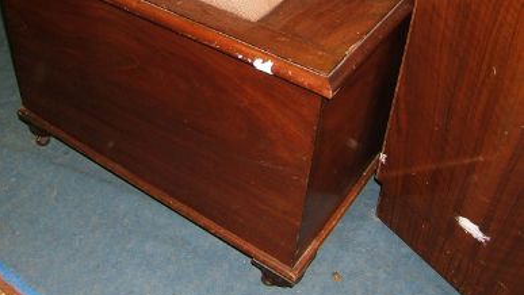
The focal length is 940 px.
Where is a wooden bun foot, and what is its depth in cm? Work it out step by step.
Location: (272, 278)
Edge pixels: (252, 264), (291, 287)
Apparent size = √((291 - 252)² + (287 - 264)²) = 45 px
Real size ≈ 6.9 cm
Distance from the camera = focal length · real size / apparent size = 940 · 6.9 / 45 = 144.1 cm
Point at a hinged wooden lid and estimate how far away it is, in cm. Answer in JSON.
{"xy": [266, 42], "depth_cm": 121.7}
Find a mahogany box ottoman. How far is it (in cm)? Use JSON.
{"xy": [213, 54], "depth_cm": 125.6}
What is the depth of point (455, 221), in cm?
138.0
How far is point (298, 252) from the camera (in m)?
1.371
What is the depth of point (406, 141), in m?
1.409
